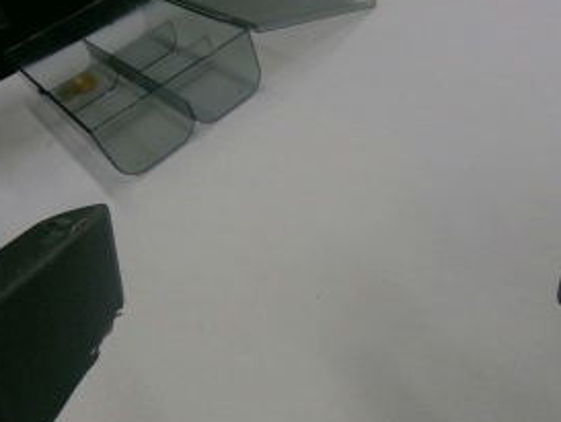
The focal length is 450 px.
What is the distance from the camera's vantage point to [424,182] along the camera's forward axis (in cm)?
22.9

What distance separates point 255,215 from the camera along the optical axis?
0.247 metres

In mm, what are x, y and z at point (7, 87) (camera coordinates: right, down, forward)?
(-257, -116, 438)

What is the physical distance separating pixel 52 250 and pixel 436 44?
0.982 ft

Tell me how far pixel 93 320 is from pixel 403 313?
137 millimetres

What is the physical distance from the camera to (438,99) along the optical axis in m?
0.266

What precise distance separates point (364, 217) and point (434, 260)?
43 mm

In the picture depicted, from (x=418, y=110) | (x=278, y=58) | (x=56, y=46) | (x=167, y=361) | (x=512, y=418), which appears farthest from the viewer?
(x=56, y=46)

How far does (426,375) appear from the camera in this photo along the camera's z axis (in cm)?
16.7

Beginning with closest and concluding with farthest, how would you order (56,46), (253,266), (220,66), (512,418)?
1. (512,418)
2. (253,266)
3. (220,66)
4. (56,46)

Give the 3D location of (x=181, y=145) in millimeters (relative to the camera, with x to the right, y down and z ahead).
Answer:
(-66, -44, 307)

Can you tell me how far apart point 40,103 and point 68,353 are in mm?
386

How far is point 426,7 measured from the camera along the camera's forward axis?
1.113 feet

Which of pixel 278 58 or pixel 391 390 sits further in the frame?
pixel 278 58

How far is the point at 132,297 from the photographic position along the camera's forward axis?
0.233m

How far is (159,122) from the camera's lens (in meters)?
0.286

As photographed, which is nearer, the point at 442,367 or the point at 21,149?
the point at 442,367

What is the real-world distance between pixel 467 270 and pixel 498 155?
0.240ft

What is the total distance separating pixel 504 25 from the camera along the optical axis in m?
0.295

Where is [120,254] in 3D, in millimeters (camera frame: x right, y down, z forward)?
(-89, 24, 256)

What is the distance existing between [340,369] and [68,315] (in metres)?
0.128

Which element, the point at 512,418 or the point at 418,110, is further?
the point at 418,110

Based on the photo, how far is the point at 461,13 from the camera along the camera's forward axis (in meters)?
0.320
